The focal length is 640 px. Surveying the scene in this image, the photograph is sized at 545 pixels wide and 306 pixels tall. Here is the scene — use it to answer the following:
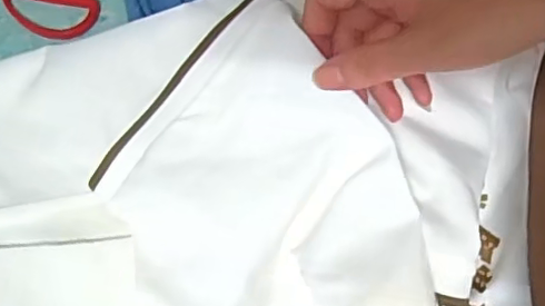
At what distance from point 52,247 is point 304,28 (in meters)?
0.217

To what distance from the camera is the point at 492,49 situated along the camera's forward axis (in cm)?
29.7

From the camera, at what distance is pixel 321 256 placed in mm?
349

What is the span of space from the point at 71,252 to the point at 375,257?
0.654 ft

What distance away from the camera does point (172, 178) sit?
1.206ft

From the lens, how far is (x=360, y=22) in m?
0.347

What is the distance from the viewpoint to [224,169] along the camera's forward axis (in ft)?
1.192

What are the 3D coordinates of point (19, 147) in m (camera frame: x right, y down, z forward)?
(-0.178, -0.004, 0.438)

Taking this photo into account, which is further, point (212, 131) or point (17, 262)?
point (17, 262)

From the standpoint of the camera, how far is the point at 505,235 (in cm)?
36.8

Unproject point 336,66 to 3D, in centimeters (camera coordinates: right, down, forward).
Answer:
(3.2, -4.3, 32.2)

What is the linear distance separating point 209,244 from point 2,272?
143 millimetres

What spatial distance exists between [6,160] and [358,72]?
26.2 cm

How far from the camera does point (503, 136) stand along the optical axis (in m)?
0.376

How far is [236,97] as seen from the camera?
0.360 metres

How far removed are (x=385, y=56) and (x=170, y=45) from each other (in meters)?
0.132

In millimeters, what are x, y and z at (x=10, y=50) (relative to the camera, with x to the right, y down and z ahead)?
(-210, -82, 498)

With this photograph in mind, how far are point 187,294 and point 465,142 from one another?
0.179 metres

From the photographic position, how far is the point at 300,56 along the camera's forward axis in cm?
34.2

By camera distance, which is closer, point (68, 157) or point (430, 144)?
point (430, 144)
